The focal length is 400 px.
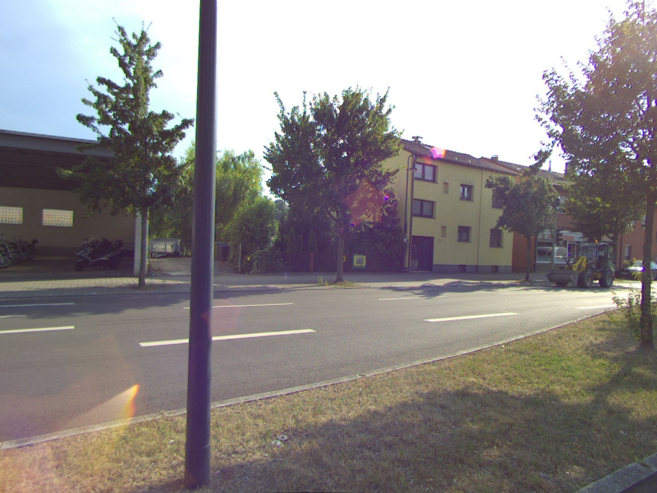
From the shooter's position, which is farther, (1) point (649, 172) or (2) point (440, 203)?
(2) point (440, 203)

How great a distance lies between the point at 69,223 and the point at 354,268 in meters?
23.7

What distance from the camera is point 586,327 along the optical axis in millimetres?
7658

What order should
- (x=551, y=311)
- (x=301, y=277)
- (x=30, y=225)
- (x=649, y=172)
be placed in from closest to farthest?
(x=649, y=172) → (x=551, y=311) → (x=301, y=277) → (x=30, y=225)

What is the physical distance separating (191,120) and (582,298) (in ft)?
49.2

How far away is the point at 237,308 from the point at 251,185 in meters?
17.7

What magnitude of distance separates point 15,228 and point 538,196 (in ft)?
119

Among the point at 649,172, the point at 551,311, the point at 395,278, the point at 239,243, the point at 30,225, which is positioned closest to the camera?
the point at 649,172

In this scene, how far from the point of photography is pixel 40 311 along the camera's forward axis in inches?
328

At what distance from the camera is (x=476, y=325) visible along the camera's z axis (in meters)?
8.09

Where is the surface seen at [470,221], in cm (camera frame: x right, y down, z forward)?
(985, -167, 2843)

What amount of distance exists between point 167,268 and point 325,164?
8150 mm

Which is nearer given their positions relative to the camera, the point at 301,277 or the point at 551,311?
the point at 551,311

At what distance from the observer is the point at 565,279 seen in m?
22.5

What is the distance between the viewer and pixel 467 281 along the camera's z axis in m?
20.5

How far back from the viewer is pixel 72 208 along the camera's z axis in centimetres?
3146

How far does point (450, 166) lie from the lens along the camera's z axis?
27060 millimetres

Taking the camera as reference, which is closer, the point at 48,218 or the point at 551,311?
the point at 551,311

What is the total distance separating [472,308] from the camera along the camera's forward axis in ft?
34.9

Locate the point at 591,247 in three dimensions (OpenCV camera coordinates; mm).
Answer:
(14773, 54, 23283)

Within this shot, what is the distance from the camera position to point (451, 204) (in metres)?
27.3

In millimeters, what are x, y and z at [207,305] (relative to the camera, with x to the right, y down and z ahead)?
(-2925, 1382, 9665)

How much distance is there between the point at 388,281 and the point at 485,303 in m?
6.79
